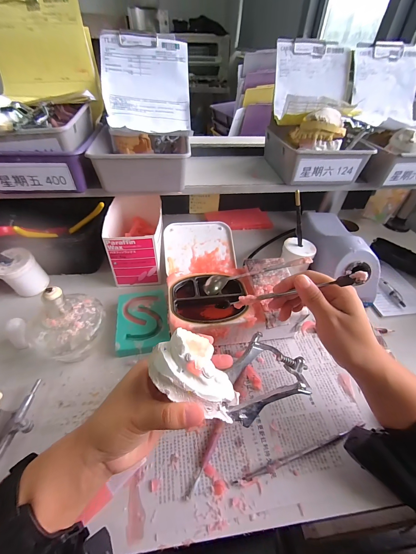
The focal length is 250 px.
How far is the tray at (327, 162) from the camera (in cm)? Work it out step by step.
Edge pixels: (264, 146), (362, 170)
Actual span across the line of sight ≈ 19.7 cm
Apparent span = √((362 − 264)² + (170 − 146)²) = 101 px
Depth = focal length × actual span ÷ apparent span = 250 × 19.7 ÷ 101 = 48.8 cm
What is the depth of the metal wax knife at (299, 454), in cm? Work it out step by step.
Edge pixels: (233, 484), (352, 430)
Actual span across the line of sight ≈ 14.4 cm
Apparent span = √((352 − 233)² + (484 − 430)²) = 131 px
Depth = focal length × actual span ÷ apparent span = 250 × 14.4 ÷ 131 = 27.5 cm
